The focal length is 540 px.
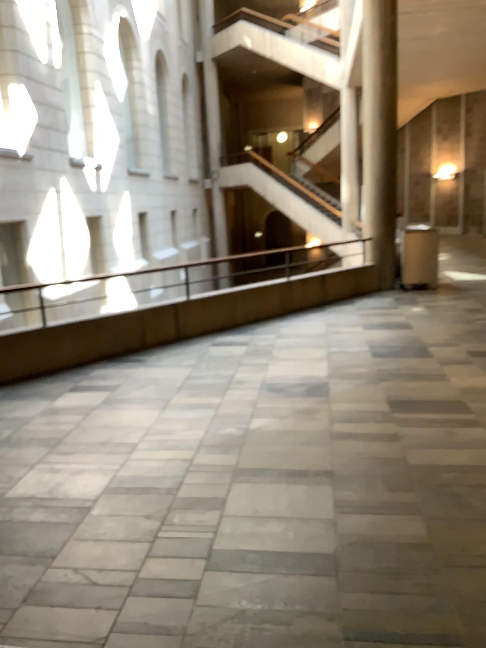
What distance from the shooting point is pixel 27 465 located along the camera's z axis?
140 inches

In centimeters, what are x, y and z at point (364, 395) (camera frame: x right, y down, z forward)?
(102, 65, 452)

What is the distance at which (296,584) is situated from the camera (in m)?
2.35

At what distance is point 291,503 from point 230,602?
80 centimetres

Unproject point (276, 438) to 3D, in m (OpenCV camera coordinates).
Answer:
(0.24, 0.85, 3.81)

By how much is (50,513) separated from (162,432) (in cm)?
113

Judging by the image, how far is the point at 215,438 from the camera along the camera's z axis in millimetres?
3861

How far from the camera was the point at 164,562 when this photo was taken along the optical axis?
255 cm

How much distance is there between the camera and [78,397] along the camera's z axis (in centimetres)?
480

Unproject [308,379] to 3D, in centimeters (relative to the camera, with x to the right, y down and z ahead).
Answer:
(61, 57, 498)

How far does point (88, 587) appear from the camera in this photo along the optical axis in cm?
240

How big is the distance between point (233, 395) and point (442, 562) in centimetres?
250

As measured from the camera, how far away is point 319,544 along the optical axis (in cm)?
262

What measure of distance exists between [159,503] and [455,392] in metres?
2.69

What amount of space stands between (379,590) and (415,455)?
127 centimetres

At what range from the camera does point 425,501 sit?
2922mm

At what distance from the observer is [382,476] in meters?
3.20
